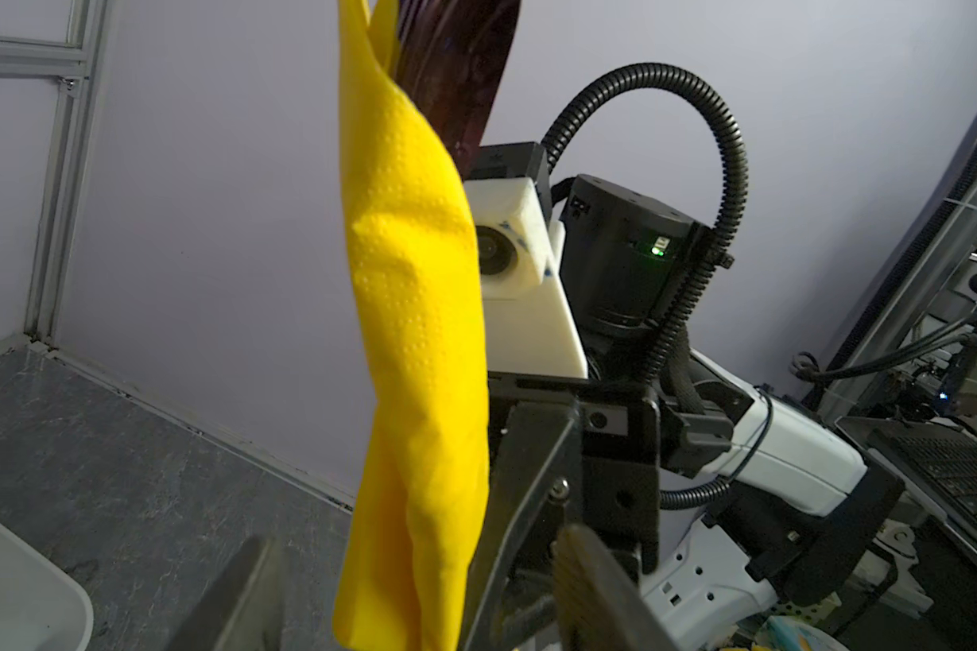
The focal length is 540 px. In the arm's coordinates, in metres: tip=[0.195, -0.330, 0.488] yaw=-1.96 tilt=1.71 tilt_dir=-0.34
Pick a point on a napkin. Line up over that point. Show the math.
Napkin: pixel (413, 368)
Where the gripper would land: below the picture
Error right in the picture ≈ -0.008 m
Error up in the picture ≈ 0.019 m
Picture right, in the arm's axes = (cos(yaw), sin(yaw)) = (cos(-1.96), sin(-1.96)) = (-0.379, -0.925)
Picture up, in the arm's axes = (-sin(yaw), cos(yaw)) = (0.925, -0.379)
Move = error right · picture right + error up · picture up = -0.008 · (-0.379, -0.925) + 0.019 · (0.925, -0.379) = (0.021, 0.000) m
Target = tip + move = (0.195, -0.330) + (0.021, 0.000) = (0.216, -0.330) m
Length of the move = √(0.021² + 0.000²) = 0.021 m
Lined up already (within 0.02 m)? 0.021 ≥ 0.02, so no
